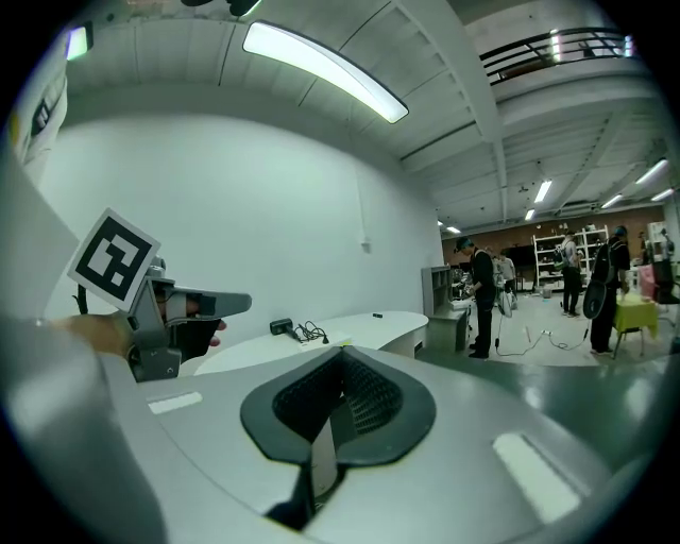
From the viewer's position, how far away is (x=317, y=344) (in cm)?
60.5

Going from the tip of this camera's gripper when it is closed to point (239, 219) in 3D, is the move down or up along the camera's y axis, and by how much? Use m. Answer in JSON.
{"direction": "up", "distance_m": 0.329}

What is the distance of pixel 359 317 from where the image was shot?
1.05 meters

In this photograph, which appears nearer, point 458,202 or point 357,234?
point 357,234

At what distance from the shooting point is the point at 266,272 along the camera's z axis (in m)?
0.86

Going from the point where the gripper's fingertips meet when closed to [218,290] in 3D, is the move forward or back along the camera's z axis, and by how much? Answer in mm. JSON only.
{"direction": "forward", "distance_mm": 590}

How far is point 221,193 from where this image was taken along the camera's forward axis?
28.59 inches

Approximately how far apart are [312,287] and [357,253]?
476mm

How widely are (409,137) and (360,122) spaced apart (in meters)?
0.65

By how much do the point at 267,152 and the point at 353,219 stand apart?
2.681 feet

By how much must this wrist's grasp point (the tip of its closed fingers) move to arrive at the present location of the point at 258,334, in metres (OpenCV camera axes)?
(-0.453, 0.308, 0.685)

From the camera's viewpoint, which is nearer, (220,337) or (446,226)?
(220,337)

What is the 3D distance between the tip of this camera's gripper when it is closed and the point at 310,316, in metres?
0.94

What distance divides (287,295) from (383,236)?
1.04m

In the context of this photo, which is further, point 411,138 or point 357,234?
point 411,138

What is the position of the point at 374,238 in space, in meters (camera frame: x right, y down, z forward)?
(0.295, -0.275, 1.419)

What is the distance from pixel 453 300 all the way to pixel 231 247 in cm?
312.4

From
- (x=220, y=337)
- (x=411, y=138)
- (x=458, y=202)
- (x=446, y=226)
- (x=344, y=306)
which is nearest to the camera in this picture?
(x=220, y=337)

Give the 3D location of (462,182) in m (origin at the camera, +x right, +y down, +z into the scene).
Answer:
(2.268, -1.629, 2.372)

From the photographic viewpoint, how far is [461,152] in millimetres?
1646

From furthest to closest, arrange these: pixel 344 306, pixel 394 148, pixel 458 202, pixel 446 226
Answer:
1. pixel 446 226
2. pixel 458 202
3. pixel 394 148
4. pixel 344 306

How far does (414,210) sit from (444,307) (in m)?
1.43

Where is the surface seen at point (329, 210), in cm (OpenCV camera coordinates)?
(-9.0, -43.4, 115.6)

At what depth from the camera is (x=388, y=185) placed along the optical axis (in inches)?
65.61

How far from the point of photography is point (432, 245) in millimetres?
2227

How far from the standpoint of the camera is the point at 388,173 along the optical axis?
1708mm

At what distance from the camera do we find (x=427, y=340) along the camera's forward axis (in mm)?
1812
